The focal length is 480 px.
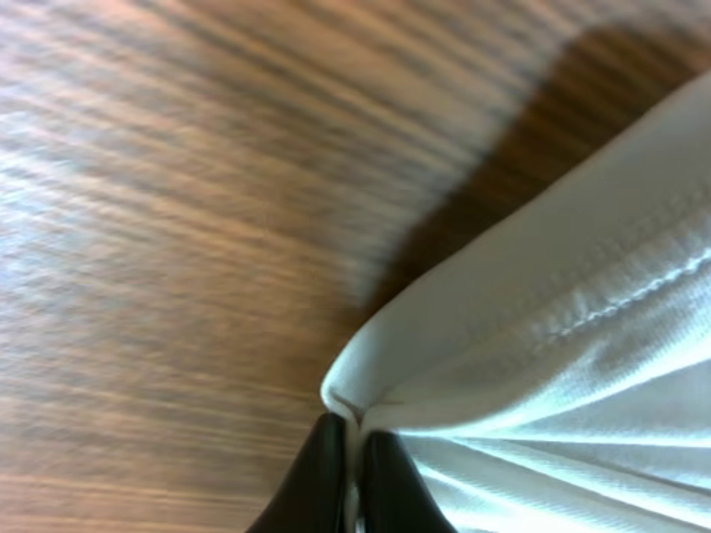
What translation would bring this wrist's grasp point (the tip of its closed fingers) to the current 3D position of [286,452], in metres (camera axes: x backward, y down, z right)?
(-0.009, 0.006, -0.014)

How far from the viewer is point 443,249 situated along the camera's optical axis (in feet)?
0.271

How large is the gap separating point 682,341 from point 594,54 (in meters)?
0.048

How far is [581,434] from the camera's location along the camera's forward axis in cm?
9.0

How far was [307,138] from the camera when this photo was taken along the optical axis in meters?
0.068

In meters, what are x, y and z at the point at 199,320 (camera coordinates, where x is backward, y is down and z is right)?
(-0.081, 0.009, -0.026)

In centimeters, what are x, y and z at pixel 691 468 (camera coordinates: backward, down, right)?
(-10.0, 4.3, 7.1)

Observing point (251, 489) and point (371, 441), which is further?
point (251, 489)

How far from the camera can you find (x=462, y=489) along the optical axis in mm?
98

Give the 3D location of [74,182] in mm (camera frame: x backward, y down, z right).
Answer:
(-65, -11, -38)

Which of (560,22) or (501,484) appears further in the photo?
(501,484)

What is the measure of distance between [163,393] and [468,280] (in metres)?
0.059

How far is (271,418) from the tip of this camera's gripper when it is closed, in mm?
17

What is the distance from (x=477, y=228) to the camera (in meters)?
0.082

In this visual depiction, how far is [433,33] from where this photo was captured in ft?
0.208

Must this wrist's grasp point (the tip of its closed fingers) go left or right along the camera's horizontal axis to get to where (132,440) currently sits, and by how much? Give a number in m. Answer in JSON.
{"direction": "left", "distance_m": 0.043}

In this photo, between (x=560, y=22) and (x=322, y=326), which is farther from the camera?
(x=322, y=326)

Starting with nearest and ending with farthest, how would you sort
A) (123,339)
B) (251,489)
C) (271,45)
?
(271,45), (123,339), (251,489)

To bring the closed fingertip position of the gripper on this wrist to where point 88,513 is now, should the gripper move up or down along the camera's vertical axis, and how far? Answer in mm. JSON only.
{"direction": "down", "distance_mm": 19}

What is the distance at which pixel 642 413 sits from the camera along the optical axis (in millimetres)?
90

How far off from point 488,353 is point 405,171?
0.107 feet

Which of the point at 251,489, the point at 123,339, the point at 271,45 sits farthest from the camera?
the point at 251,489

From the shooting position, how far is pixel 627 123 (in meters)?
0.076

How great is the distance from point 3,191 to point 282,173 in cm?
3.7

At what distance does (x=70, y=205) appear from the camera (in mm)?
67

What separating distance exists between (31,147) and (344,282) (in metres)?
0.049

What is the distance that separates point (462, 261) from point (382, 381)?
0.026 m
